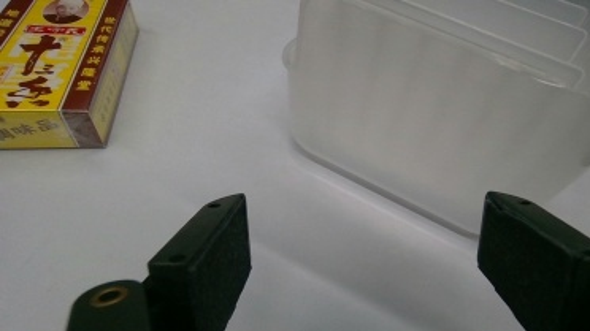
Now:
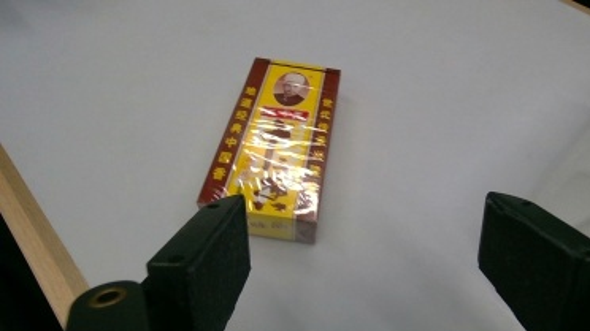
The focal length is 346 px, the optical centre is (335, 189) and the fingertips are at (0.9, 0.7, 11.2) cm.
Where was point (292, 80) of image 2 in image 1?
[68, 3]
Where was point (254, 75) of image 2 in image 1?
[19, 0]
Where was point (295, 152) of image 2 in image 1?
[66, 59]
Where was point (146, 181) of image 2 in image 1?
out of view
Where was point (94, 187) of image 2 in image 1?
out of view
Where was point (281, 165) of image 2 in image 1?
[46, 70]
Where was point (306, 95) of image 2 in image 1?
[85, 15]
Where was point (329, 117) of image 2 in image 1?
[110, 31]
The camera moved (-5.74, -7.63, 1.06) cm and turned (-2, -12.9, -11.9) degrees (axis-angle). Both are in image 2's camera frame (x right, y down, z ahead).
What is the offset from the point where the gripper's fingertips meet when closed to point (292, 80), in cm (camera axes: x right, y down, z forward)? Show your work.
In image 1: (68, 3)
Lens distortion: small
Corrected for the turn = (68, 3) rotated by (2, 12.9, 11.9) degrees = (210, -28)
Parallax in y = -28 - 80 = -108 px
Pixels from centre = -28 - 189 = -217 px
Depth = (focal length · move down - pixels from centre · move ahead) / parallax = (346 · (-7.63) - (-217) · 1.06) / (-108) = (-2639.98 - (-230.02)) / (-108) = -2409.96 / (-108) = 22.3 cm
Right of the camera = (x - centre x) · depth / focal length = (292 - 335) · 22.3 / 346 = -2.8 cm
Down from the camera = (y - centre y) · depth / focal length = (80 - 189) · 22.3 / 346 = -7.0 cm
From the fingertips = (right, down, depth) - fingertips = (-2.8, -7.0, 22.3) - (0.9, 0.7, 11.2) = (-3.7, -7.7, 11.1) cm
Between the fingers? no
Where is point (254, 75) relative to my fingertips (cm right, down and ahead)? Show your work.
In image 1: (19, 0)
Lens distortion: small
Corrected for the turn = (19, 0) rotated by (2, 12.9, 11.9) degrees = (173, -34)
Parallax in y = -34 - 75 = -109 px
Pixels from centre = -34 - 189 = -223 px
Depth = (focal length · move down - pixels from centre · move ahead) / parallax = (346 · (-7.63) - (-223) · 1.06) / (-109) = (-2639.98 - (-236.38)) / (-109) = -2403.6 / (-109) = 22.1 cm
Right of the camera = (x - centre x) · depth / focal length = (254 - 335) · 22.1 / 346 = -5.2 cm
Down from the camera = (y - centre y) · depth / focal length = (75 - 189) · 22.1 / 346 = -7.3 cm
From the fingertips = (right, down, depth) - fingertips = (-5.2, -7.3, 22.1) - (0.9, 0.7, 11.2) = (-6.1, -8.0, 10.9) cm
Between the fingers? no
